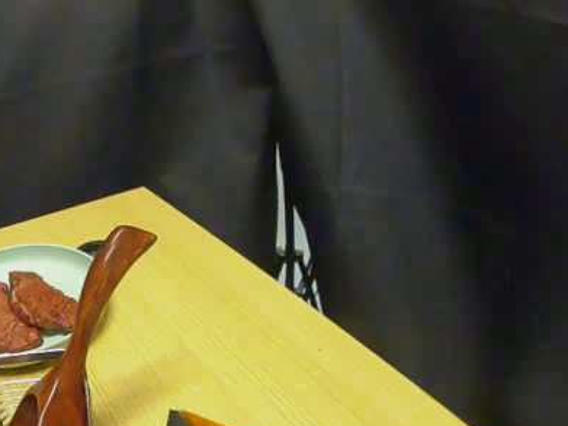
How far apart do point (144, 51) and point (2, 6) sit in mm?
251

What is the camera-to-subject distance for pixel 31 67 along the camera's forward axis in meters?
0.614

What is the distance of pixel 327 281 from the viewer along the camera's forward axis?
2.828 ft

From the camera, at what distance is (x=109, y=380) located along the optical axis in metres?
0.341

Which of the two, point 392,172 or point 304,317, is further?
point 392,172

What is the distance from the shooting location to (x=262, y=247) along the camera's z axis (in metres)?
0.948

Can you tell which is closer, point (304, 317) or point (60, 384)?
point (60, 384)

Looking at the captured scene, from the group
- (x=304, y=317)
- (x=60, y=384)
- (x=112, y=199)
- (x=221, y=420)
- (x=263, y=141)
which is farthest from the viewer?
(x=263, y=141)

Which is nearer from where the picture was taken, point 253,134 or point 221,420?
point 221,420

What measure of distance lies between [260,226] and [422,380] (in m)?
0.459

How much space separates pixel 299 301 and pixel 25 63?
554mm

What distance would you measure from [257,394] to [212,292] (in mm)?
148

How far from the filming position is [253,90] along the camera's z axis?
815 millimetres

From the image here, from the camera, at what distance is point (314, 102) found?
2.473 ft

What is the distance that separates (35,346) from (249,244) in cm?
58.8

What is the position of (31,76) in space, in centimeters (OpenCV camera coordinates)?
(-36.7, -24.8, 61.7)

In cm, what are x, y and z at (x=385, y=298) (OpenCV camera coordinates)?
(18.7, 15.5, 79.3)

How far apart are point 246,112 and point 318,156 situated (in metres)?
0.158

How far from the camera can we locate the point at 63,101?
26.08 inches

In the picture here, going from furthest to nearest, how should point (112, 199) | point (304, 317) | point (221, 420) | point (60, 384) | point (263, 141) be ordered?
point (263, 141) → point (112, 199) → point (304, 317) → point (221, 420) → point (60, 384)

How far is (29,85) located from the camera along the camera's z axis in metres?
0.619

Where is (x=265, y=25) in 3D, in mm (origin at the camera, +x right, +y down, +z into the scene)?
(-1, -347, 743)

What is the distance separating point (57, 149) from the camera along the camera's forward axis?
0.680m
